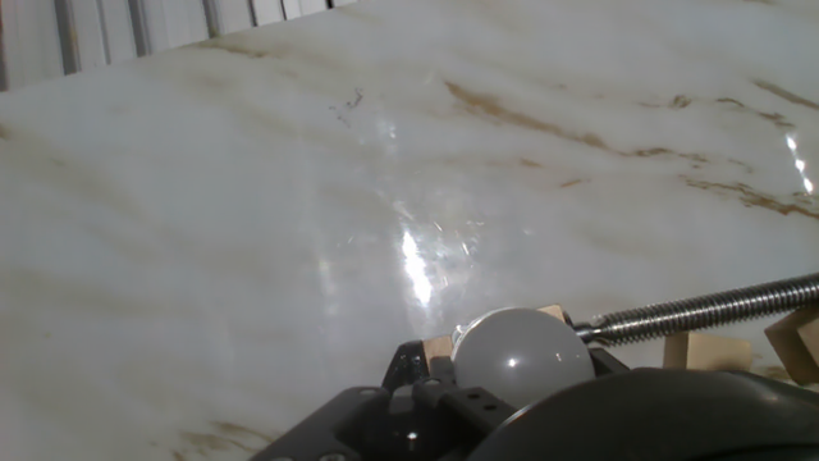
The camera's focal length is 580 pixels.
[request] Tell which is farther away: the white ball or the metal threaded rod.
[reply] the metal threaded rod
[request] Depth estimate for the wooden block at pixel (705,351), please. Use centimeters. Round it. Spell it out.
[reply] twenty-seven centimetres
